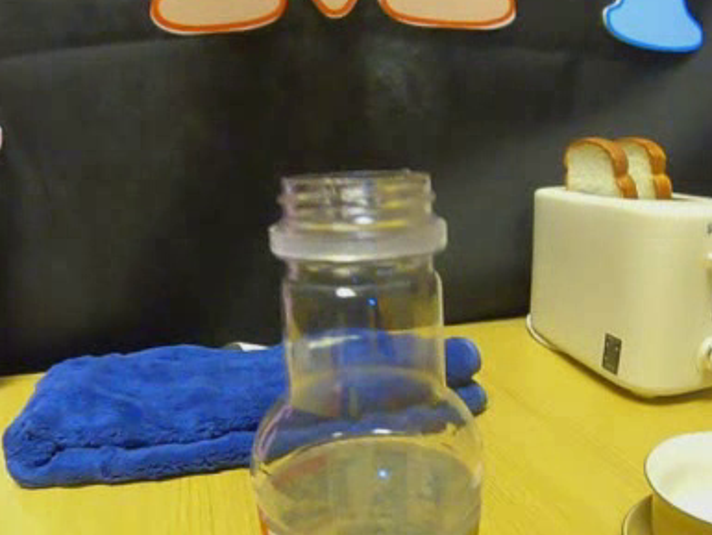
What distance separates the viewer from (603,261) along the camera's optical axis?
41.3 centimetres

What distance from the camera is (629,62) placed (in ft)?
1.859

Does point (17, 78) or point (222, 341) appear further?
point (222, 341)

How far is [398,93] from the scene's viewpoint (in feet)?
1.651

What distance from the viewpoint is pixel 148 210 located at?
47.5 cm

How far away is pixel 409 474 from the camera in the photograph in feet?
0.369

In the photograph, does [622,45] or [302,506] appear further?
[622,45]

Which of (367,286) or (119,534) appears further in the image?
(119,534)

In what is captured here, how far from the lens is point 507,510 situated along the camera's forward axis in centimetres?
26.4

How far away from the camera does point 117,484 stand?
0.299 metres

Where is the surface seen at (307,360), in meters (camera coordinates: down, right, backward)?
(0.021, -0.010, -0.118)

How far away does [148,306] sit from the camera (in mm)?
497

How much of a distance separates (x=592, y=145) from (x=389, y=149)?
0.580 feet

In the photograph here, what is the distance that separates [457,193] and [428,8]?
0.654ft

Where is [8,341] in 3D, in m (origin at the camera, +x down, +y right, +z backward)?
(0.070, -0.318, -0.470)

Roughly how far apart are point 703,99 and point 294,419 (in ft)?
2.200

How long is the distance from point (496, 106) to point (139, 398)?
0.427 m

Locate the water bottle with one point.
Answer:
(368, 461)
